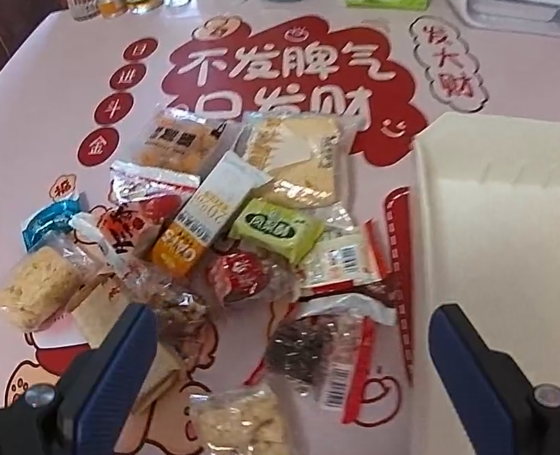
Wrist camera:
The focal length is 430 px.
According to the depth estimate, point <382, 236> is 14.8 inches from the camera.
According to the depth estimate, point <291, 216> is 14.0 inches from the camera.
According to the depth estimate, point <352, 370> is 12.4 inches from the camera.
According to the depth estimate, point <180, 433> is 11.8 inches from the camera.
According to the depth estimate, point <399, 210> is 15.4 inches from the camera.
